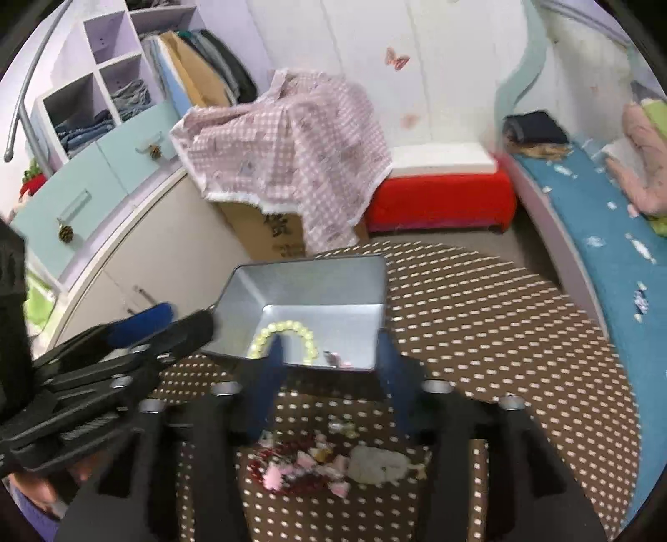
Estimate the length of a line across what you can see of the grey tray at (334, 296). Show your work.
Real span ≈ 15.2 cm
Opposite edges: (218, 301), (383, 314)
Span in pixels = √((383 - 218)² + (314 - 301)²) = 166 px
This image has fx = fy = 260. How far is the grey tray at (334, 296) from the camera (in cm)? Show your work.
Distance = focal length · real span / span in pixels = 260 · 15.2 / 166 = 23.8 cm
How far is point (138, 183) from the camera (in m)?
0.668
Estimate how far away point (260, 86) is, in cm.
105.1
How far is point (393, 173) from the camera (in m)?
1.099
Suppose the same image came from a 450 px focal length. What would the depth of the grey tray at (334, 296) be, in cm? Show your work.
Distance = focal length · real span / span in pixels = 450 · 15.2 / 166 = 41.2 cm
